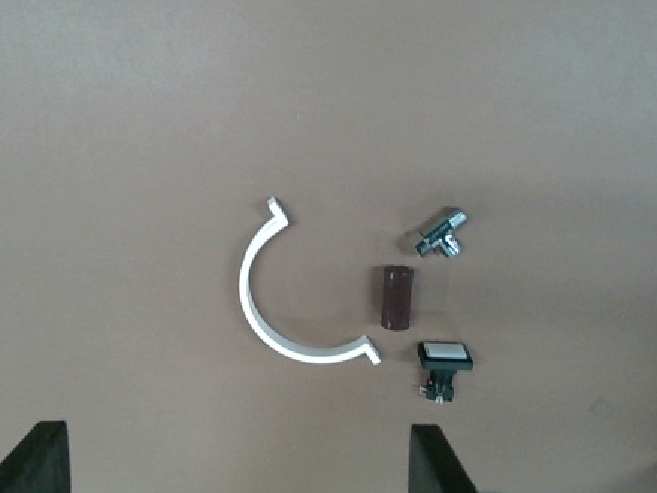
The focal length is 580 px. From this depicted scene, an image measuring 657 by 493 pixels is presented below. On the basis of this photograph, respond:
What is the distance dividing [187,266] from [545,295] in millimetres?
371

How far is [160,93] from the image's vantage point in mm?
551

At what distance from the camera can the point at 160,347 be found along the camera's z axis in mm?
612

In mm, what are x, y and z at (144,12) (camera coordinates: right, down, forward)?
(-176, -223, 533)

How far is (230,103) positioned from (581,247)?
38.0 cm

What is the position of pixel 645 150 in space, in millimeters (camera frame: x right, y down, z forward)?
(306, -94, 587)

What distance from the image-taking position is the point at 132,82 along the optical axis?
1.796 ft

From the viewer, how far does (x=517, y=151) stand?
1.908 ft

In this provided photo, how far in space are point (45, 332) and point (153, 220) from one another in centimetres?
17.7

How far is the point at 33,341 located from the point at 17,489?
21.85 inches

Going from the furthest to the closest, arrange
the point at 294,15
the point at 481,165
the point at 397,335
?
1. the point at 397,335
2. the point at 481,165
3. the point at 294,15

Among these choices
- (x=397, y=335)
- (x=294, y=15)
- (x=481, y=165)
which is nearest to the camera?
(x=294, y=15)

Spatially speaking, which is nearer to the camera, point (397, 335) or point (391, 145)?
point (391, 145)

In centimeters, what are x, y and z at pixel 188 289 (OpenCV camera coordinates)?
(-14.7, 4.5, 59.9)

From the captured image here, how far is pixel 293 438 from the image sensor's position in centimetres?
64.4

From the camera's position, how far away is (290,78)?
0.555 meters

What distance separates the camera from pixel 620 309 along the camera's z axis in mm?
626

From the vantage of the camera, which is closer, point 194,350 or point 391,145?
point 391,145

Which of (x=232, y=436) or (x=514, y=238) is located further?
(x=232, y=436)

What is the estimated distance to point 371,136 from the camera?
571mm

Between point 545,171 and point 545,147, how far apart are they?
0.023m

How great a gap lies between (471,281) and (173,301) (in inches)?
12.19

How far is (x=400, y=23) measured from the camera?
1.797 feet
